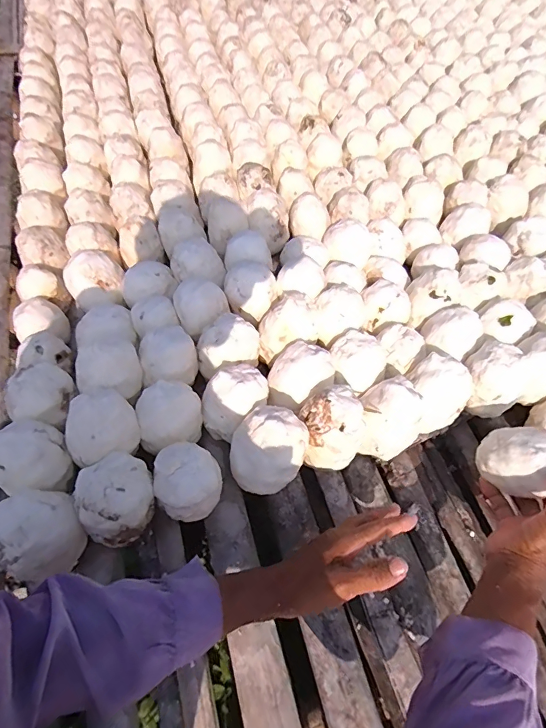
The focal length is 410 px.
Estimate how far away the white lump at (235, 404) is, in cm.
52.2
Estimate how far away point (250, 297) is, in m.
0.588
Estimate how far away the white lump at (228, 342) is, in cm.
55.6
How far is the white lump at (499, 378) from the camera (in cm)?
55.7
